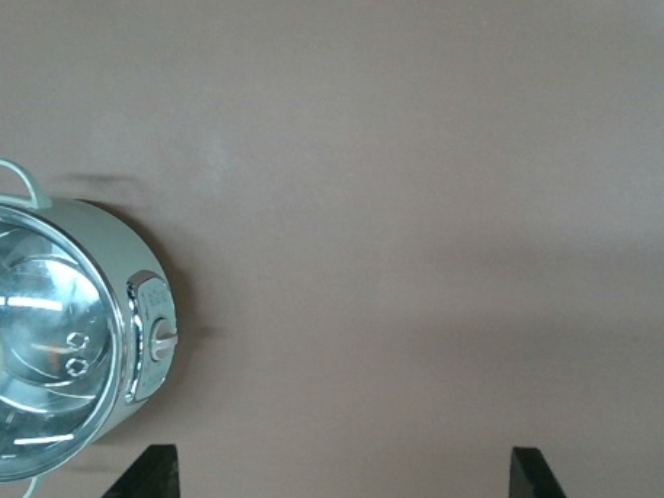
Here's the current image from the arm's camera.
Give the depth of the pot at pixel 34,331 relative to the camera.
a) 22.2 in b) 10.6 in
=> a)
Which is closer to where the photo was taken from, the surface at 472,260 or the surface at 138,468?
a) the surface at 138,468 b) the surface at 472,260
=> a)
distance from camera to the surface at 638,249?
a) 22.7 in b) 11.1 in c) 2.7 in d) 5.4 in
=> a)
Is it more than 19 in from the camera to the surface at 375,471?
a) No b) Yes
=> b)
